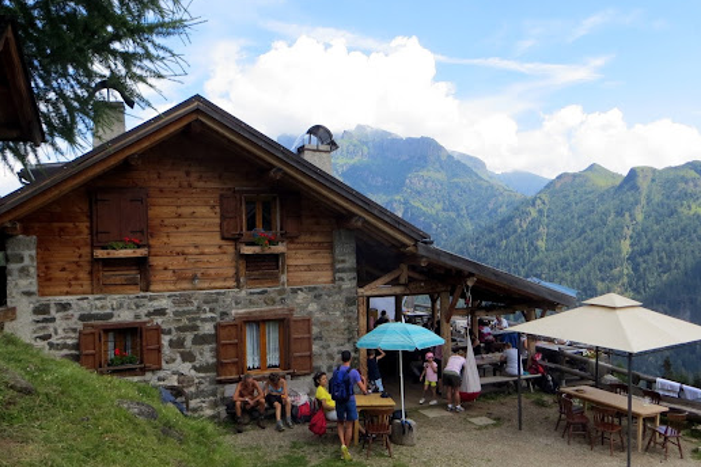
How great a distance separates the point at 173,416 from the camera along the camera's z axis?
756 cm

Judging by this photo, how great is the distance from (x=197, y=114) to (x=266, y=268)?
3.48 m

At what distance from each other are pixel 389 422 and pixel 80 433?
5.93m

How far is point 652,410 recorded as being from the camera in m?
9.68

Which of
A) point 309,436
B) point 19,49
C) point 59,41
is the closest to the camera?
point 19,49

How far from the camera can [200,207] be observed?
38.6 ft

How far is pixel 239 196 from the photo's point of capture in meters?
12.0

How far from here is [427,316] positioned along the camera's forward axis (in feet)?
67.9

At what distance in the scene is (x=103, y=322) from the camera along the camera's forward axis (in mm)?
11117

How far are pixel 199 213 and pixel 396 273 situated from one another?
457cm

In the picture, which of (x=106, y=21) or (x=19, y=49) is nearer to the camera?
(x=19, y=49)

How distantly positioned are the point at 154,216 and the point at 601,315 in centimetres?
873

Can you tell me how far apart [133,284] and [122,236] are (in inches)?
38.6

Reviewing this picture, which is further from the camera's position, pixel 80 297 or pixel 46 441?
pixel 80 297

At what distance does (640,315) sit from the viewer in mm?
9862

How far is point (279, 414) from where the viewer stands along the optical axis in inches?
439

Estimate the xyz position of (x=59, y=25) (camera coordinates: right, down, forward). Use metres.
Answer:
(-2.73, -1.95, 5.39)

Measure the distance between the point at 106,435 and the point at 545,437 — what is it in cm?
825

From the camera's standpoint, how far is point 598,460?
30.9ft

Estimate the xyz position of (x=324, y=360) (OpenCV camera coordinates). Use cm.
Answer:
(-58, 281, 1250)

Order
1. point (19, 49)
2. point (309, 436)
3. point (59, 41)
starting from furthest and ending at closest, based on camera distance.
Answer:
point (309, 436) > point (59, 41) > point (19, 49)

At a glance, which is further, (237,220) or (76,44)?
(237,220)

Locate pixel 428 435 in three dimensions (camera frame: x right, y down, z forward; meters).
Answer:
(1.49, 3.85, 10.72)
